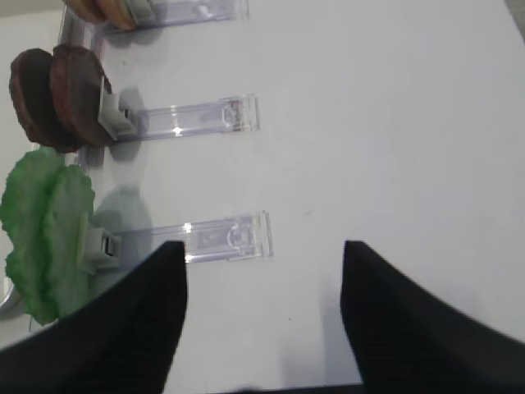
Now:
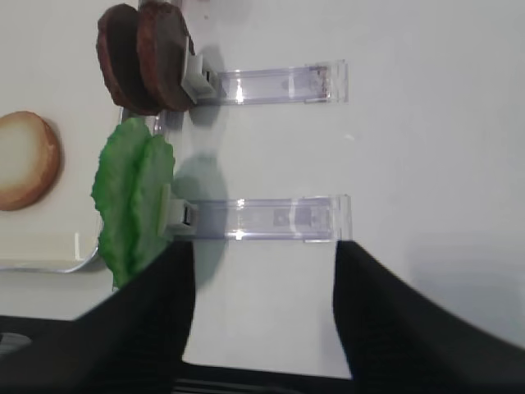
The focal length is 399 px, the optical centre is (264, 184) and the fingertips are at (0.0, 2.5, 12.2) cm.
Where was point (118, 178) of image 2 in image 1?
[28, 200]
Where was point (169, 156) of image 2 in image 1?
[86, 187]
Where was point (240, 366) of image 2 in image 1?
out of view
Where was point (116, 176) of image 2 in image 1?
[25, 198]
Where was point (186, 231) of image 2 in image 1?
[109, 264]
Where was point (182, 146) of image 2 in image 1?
[103, 181]
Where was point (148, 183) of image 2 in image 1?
[62, 208]
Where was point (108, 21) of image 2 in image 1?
[21, 63]
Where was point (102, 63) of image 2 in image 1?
[16, 101]
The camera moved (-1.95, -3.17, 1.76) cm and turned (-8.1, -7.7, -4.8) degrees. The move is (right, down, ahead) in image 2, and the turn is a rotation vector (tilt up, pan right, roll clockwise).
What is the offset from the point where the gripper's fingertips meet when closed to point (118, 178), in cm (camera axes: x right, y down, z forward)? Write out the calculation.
In image 1: (28, 200)
Lens distortion: small
Corrected for the turn = (28, 200) rotated by (8.1, 7.7, 4.8) degrees = (96, 128)
Disparity in y = 128 − 178 = -50 px
Pixels from centre = 128 − 184 = -56 px
Depth = (focal length × move down − pixels from centre × move ahead) ÷ disparity = (399 × (-3.17) − (-56) × 1.76) ÷ (-50) = (-1264.83 − (-98.56)) ÷ (-50) = -1166.27 ÷ (-50) = 23.3 cm
Right of the camera = (x − centre x) × depth ÷ focal length = (118 − 264) × 23.3 ÷ 399 = -8.5 cm
Down from the camera = (y − centre y) × depth ÷ focal length = (178 − 184) × 23.3 ÷ 399 = -0.4 cm
Offset = (right, down, depth) − fingertips = (-8.5, -0.4, 23.3) − (0.0, 2.5, 12.2) = (-8.5, -2.9, 11.1) cm
Is that point where the fingertips would close? no
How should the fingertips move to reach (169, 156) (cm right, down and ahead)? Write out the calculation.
In image 1: (86, 187)
Lens distortion: small
Corrected for the turn = (86, 187) rotated by (8.1, 7.7, 4.8) degrees = (148, 119)
Disparity in y = 119 − 156 = -37 px
Pixels from centre = 119 − 184 = -65 px
Depth = (focal length × move down − pixels from centre × move ahead) ÷ disparity = (399 × (-3.17) − (-65) × 1.76) ÷ (-37) = (-1264.83 − (-114.4)) ÷ (-37) = -1150.43 ÷ (-37) = 31.1 cm
Right of the camera = (x − centre x) × depth ÷ focal length = (169 − 264) × 31.1 ÷ 399 = -7.4 cm
Down from the camera = (y − centre y) × depth ÷ focal length = (156 − 184) × 31.1 ÷ 399 = -2.2 cm
Offset = (right, down, depth) − fingertips = (-7.4, -2.2, 31.1) − (0.0, 2.5, 12.2) = (-7.4, -4.7, 18.9) cm
Is that point where the fingertips would close? no
